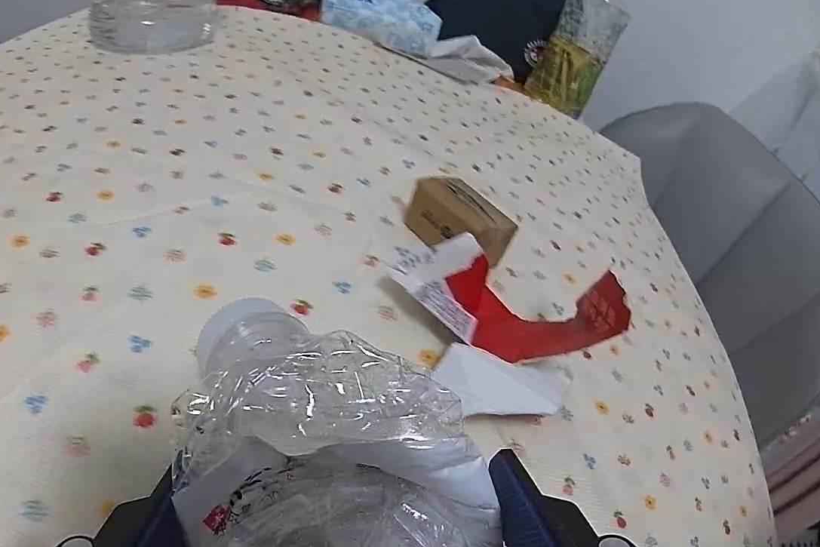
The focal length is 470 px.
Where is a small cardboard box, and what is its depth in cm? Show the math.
Position in the image: (442, 209)
Endpoints: (411, 199), (511, 239)
Apparent span = sqrt((511 - 411)**2 + (239 - 199)**2) = 108 px
Actual span ~ 5.2 cm
Depth = focal length * actual span / apparent span = 470 * 5.2 / 108 = 22.6 cm
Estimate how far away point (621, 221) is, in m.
0.34
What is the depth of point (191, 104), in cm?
26.4
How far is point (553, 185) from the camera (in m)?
0.33
